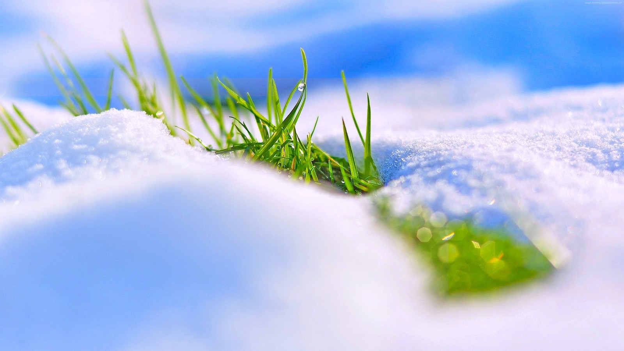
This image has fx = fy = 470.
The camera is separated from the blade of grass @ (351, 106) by 23.5 cm.
